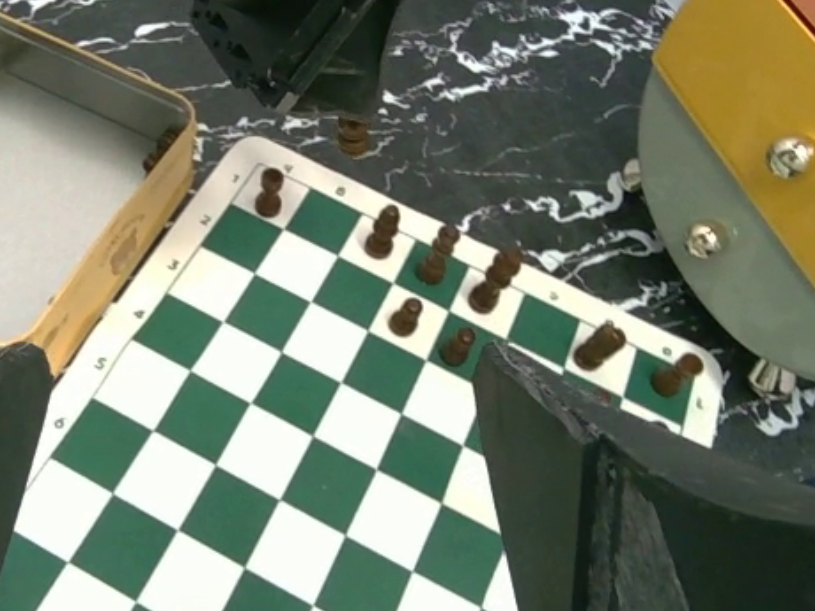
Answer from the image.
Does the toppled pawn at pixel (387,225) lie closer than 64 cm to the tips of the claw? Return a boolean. true
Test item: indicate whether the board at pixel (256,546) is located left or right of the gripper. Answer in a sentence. The board at pixel (256,546) lies to the gripper's left.
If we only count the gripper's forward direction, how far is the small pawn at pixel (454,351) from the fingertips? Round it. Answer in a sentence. Along where the gripper points, the separation between its tips and the small pawn at pixel (454,351) is 16 cm.
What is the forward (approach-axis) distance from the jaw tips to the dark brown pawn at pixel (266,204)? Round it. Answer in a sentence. The axial distance from the jaws to the dark brown pawn at pixel (266,204) is 25 cm.
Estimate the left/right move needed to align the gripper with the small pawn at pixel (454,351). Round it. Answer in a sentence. The side-to-side move that centers the gripper on the small pawn at pixel (454,351) is 10 cm right.
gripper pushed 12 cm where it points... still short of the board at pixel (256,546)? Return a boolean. false
